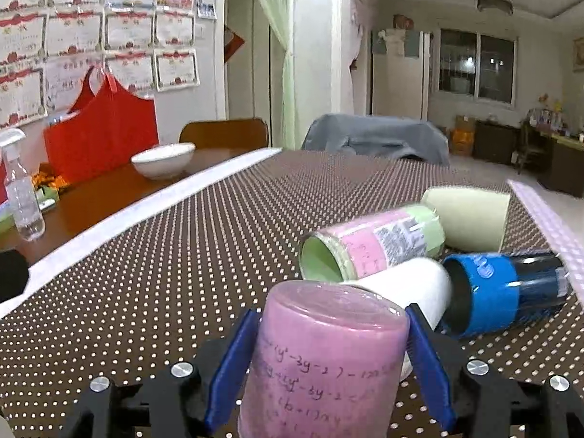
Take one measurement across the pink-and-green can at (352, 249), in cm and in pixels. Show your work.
Real size ≈ 14.5 cm
Opposite edges: (299, 265), (441, 224)
Size in pixels = √((441 − 299)² + (265 − 224)²) = 148 px
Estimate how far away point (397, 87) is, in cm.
342.6
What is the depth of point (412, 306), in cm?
11.4
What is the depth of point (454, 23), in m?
3.651
